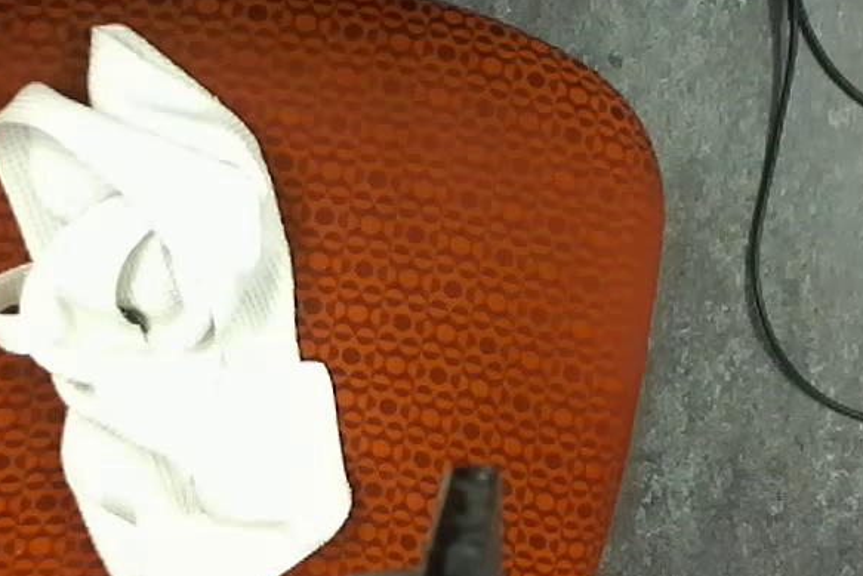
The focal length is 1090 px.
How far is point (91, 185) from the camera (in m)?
0.618
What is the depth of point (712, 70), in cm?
118.7
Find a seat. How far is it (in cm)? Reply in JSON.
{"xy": [459, 156], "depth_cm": 70.5}
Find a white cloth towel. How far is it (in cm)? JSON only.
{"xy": [142, 307], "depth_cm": 62.8}
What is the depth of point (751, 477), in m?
1.289
